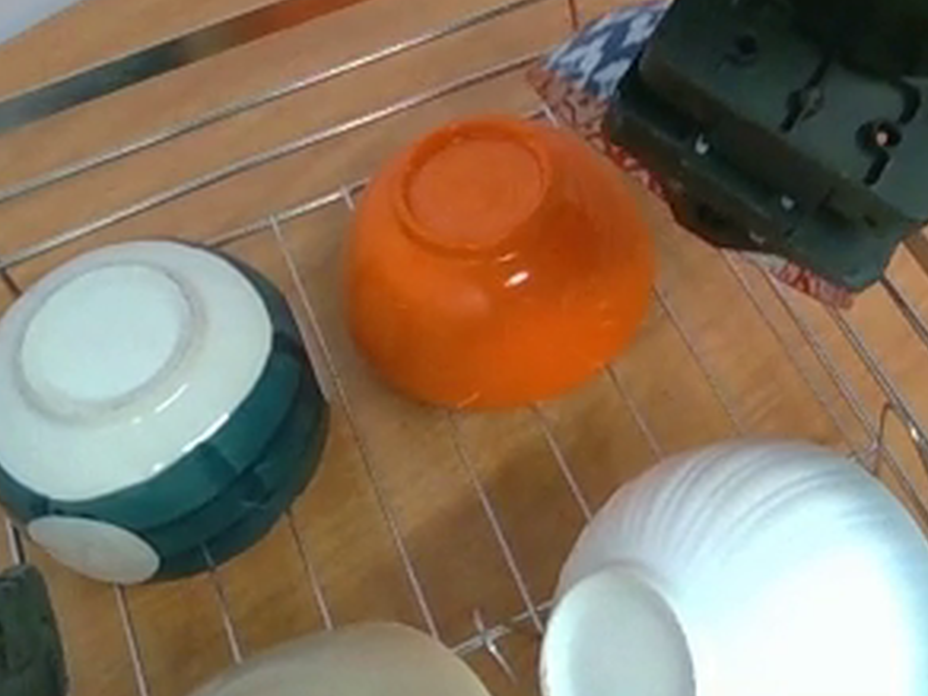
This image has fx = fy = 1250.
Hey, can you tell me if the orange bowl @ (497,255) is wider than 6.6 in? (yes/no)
No
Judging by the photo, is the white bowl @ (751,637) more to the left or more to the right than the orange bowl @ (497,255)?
Right
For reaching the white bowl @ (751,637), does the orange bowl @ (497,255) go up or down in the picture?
Down
